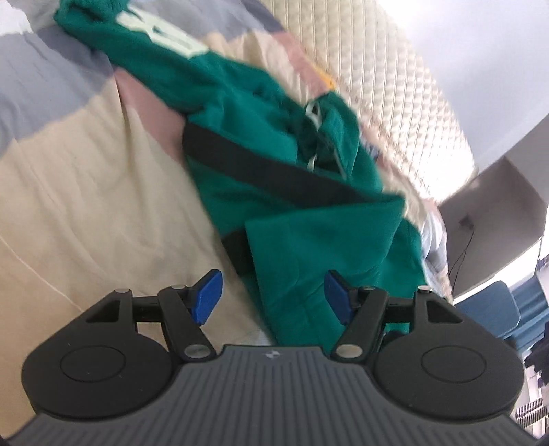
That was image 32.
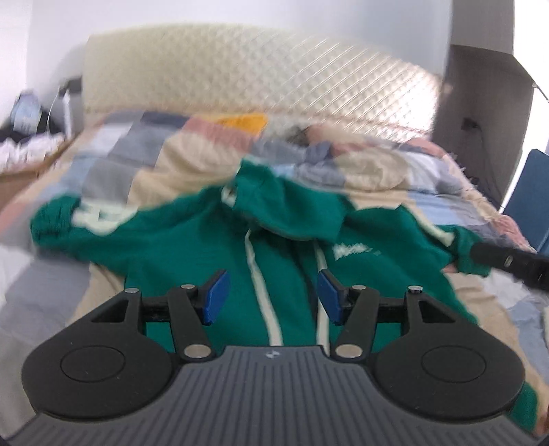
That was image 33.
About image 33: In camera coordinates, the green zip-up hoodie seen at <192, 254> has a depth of 0.41 meters.
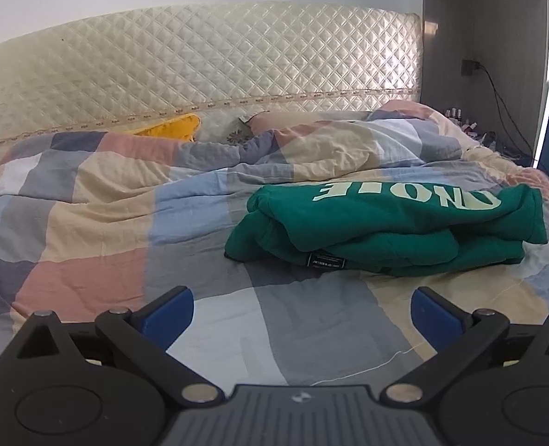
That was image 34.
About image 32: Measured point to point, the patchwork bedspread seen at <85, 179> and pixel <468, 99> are 1.55 meters apart.
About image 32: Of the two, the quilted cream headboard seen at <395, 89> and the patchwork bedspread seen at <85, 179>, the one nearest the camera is the patchwork bedspread.
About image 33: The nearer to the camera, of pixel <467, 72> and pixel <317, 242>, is pixel <317, 242>.
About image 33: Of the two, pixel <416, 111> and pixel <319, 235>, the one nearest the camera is pixel <319, 235>.
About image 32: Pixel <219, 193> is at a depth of 0.22 meters.
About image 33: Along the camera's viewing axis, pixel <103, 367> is 0.05 meters out.
